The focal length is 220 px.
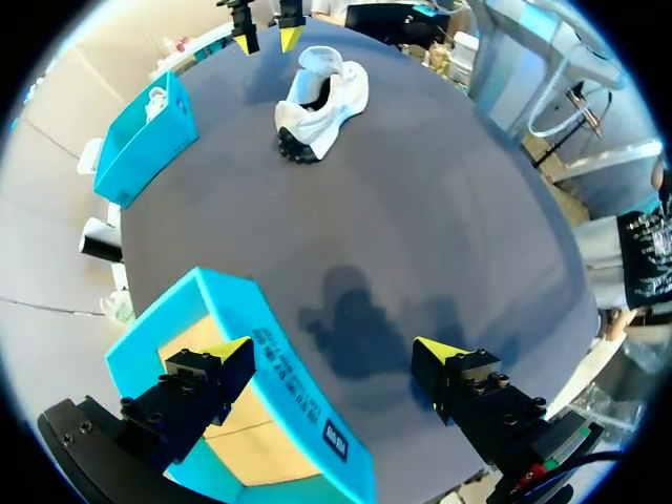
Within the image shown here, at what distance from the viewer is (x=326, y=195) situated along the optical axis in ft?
1.16

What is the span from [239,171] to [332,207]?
0.20m

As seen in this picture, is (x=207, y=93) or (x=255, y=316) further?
(x=207, y=93)

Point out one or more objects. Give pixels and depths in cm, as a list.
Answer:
- shoe [320, 100]: 35.4 cm
- shoebox wall [274, 358]: 23.8 cm

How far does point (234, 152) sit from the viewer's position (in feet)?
1.30

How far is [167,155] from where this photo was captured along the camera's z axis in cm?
39.8

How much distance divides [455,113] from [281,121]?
38.5 centimetres

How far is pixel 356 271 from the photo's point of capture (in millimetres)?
326

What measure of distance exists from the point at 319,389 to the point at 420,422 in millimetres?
179

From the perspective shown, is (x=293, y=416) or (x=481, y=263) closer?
(x=293, y=416)

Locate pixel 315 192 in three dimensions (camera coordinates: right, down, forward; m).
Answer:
(-0.031, -0.106, 0.357)

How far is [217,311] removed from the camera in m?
0.19

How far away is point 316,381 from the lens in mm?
297

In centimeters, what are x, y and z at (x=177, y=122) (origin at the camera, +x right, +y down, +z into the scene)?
(-35.7, -30.8, 34.3)

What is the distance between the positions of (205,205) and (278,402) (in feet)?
1.22

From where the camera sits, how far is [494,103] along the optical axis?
1.628 feet

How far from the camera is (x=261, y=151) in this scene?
38.7 centimetres

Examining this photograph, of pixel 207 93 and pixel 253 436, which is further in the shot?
pixel 207 93
